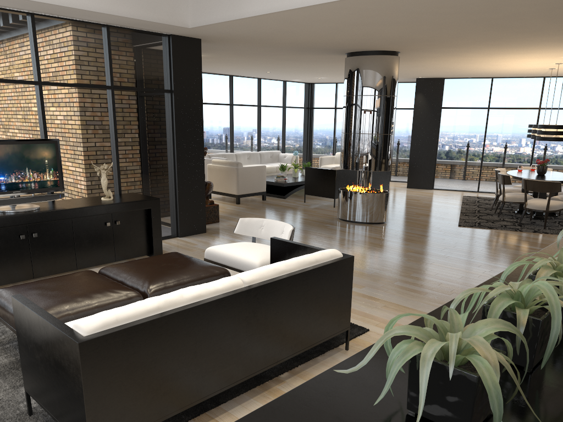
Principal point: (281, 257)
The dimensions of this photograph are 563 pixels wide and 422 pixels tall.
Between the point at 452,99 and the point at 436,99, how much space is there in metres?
0.37

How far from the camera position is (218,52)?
8024 mm

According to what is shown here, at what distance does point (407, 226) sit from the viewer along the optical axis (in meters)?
8.15

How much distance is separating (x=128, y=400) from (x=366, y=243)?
5.08 m

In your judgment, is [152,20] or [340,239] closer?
[152,20]

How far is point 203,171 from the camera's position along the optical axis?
282 inches

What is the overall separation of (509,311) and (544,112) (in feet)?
39.4

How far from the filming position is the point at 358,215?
27.0ft

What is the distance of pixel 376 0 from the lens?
4399mm

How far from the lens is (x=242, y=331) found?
2.81 m

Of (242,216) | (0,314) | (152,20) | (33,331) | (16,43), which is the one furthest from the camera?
(242,216)

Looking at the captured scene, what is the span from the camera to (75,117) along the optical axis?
5.76 metres

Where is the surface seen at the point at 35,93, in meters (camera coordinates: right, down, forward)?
(-2.74, -1.82, 5.40)

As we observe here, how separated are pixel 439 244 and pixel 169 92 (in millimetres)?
4305

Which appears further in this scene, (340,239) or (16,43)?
(340,239)

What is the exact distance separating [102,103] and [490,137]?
9.44 metres

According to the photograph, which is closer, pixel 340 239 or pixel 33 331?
pixel 33 331

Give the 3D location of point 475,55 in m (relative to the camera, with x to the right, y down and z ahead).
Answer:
(3.13, -3.26, 7.81)

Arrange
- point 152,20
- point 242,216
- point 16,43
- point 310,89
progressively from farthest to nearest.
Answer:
point 310,89 → point 242,216 → point 152,20 → point 16,43

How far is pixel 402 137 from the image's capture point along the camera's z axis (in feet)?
45.1

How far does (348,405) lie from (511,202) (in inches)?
345

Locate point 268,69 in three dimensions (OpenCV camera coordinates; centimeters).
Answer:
(-28, -411, 1062)

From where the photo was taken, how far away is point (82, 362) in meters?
2.11
